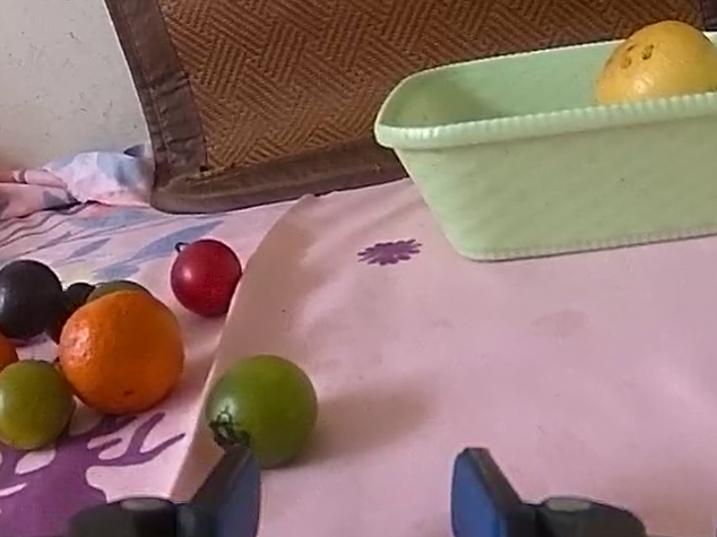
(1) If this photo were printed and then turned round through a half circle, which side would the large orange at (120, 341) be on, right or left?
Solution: right
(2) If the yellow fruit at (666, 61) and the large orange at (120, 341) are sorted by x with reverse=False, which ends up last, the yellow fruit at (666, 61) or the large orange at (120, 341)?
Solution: the yellow fruit
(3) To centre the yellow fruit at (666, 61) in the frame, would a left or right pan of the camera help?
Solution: right
